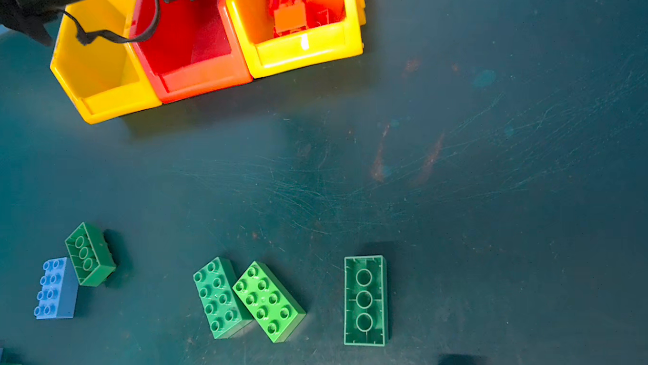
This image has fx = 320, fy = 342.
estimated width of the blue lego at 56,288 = 4.0 cm.
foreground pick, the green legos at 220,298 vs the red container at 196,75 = The green legos.
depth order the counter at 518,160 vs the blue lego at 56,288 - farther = The blue lego.
